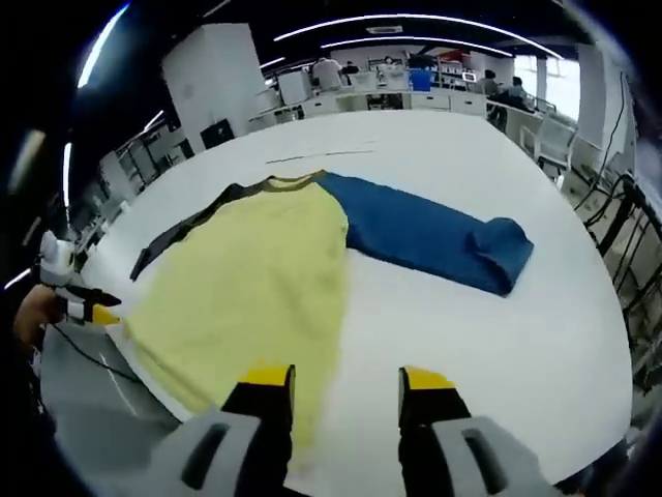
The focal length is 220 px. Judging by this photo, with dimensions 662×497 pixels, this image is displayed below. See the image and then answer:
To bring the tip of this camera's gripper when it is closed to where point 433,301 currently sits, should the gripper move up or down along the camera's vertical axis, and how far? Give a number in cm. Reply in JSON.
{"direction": "up", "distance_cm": 2.2}

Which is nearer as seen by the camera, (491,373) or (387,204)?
(491,373)

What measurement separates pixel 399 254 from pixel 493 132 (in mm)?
720

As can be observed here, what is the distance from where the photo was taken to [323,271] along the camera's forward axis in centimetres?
23.3

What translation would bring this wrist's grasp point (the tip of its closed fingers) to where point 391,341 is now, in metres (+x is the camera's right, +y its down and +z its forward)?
(0.031, 0.009, 0.047)

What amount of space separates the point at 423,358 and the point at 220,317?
0.215m

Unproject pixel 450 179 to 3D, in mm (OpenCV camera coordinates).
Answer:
(190, -152, 327)

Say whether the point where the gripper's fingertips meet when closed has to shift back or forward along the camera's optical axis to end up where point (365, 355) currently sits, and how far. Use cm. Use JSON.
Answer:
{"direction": "forward", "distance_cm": 4.3}

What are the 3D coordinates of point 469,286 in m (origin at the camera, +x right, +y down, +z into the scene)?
(0.129, 0.021, 0.194)

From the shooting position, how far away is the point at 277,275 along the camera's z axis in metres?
0.242

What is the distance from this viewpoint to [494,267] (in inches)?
7.72

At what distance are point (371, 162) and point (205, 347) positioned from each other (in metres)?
0.430

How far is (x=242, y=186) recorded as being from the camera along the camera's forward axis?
1.401 feet

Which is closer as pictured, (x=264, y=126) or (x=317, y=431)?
(x=317, y=431)

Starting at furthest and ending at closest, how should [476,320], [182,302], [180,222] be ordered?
[180,222] > [182,302] > [476,320]

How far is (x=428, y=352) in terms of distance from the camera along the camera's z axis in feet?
0.530

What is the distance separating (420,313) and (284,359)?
129mm

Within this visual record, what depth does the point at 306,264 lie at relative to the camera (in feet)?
0.803

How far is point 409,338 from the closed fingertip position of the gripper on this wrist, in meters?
0.066

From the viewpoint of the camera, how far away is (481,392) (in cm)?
12.6

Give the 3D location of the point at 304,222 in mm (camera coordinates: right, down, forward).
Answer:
(-53, -62, 299)

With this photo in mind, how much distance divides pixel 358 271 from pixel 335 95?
236.1cm

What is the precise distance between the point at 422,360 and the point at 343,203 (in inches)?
9.27

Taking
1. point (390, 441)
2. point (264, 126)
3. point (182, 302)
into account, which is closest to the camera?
point (390, 441)

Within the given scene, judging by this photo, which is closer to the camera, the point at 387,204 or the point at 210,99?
the point at 387,204

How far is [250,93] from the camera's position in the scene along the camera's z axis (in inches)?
84.33

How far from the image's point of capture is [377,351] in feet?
0.562
